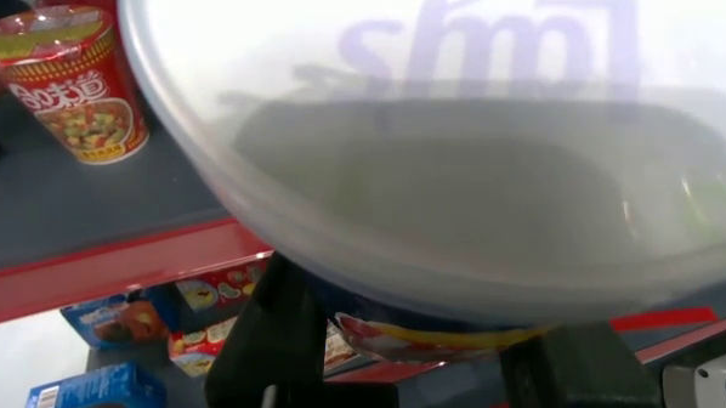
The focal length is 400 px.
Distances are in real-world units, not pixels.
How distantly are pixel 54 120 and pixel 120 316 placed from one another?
38.7cm

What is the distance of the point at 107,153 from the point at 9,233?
90mm

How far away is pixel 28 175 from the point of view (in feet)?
1.11

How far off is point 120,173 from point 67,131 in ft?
0.15

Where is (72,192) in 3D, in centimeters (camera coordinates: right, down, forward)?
(-23.5, -0.9, 32.4)

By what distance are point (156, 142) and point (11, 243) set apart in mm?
131

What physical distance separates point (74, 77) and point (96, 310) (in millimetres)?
424

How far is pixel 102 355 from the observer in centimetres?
63.4

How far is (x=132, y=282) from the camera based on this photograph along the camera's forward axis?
30.1 cm

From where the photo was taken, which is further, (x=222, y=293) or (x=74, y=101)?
(x=222, y=293)

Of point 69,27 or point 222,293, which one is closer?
point 69,27

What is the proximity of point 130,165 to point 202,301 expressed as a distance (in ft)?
1.20

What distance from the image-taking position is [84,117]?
0.31 meters

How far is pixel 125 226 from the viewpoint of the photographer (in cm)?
29.9

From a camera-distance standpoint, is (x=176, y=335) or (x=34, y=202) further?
(x=176, y=335)

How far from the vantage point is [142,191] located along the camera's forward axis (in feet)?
1.06

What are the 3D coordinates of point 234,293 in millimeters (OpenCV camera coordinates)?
(-214, 149, 665)

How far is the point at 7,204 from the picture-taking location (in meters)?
0.32

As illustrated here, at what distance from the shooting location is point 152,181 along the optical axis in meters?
0.33

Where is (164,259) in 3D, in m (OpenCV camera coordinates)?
(-0.149, 0.042, 0.300)

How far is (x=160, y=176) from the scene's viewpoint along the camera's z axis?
33.5 cm
